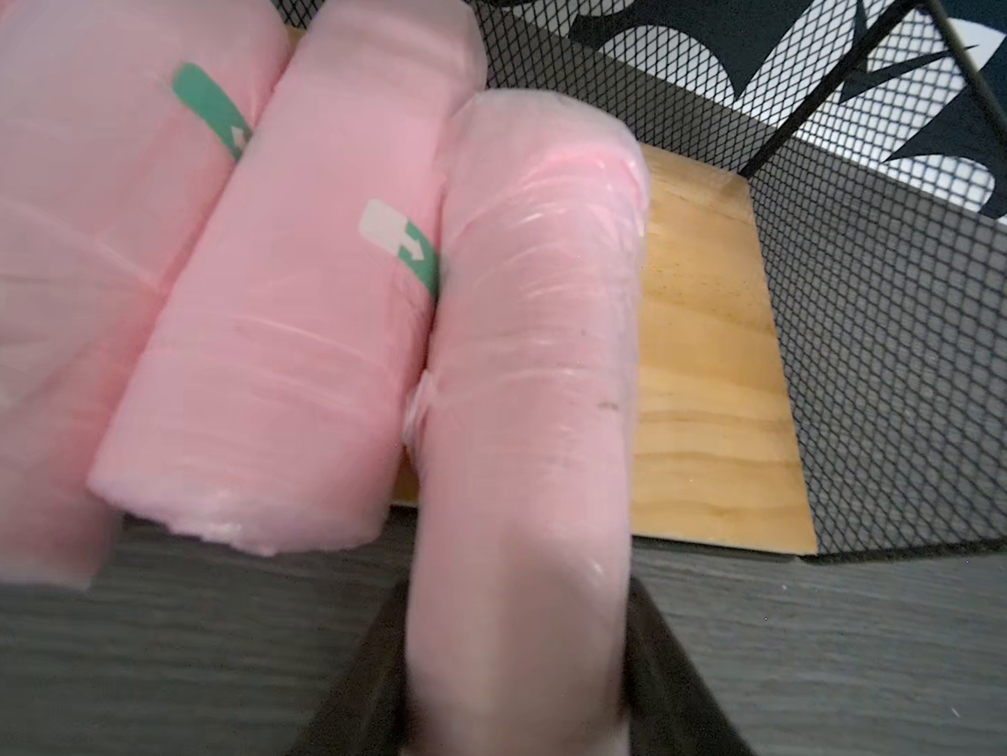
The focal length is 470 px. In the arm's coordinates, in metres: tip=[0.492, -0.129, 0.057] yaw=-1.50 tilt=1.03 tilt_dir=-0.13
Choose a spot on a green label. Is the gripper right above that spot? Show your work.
Green label: at (196, 86)
Where the gripper would land: (508, 606)
Offset right in the image ≈ -0.080 m
Offset up in the image ≈ 0.092 m
Image right, in the arm's axes = (cos(yaw), sin(yaw)) = (cos(-1.50), sin(-1.50)) = (0.071, -0.997)
Image up, in the arm's axes = (-sin(yaw), cos(yaw)) = (0.997, 0.071)
Move = offset right · image right + offset up · image up = -0.080 · (0.071, -0.997) + 0.092 · (0.997, 0.071) = (0.086, 0.086) m
New position = tip + move = (0.492, -0.129) + (0.086, 0.086) = (0.578, -0.043) m
Distance to move = √(0.086² + 0.086²) = 0.122 m
Lined up (within 0.02 m)? 0.122 ≥ 0.02, so no
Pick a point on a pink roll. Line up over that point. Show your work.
Pink roll: at (251, 449)
Where the gripper would land: (508, 606)
Offset right in the image ≈ -0.051 m
Offset up in the image ≈ 0.020 m
Image right, in the arm's axes = (cos(yaw), sin(yaw)) = (cos(-1.50), sin(-1.50)) = (0.071, -0.997)
Image up, in the arm's axes = (-sin(yaw), cos(yaw)) = (0.997, 0.071)
Move = offset right · image right + offset up · image up = -0.051 · (0.071, -0.997) + 0.020 · (0.997, 0.071) = (0.016, 0.052) m
New position = tip + move = (0.492, -0.129) + (0.016, 0.052) = (0.508, -0.077) m
Distance to move = √(0.016² + 0.052²) = 0.054 m
Lined up already (within 0.02 m)? 0.054 ≥ 0.02, so no
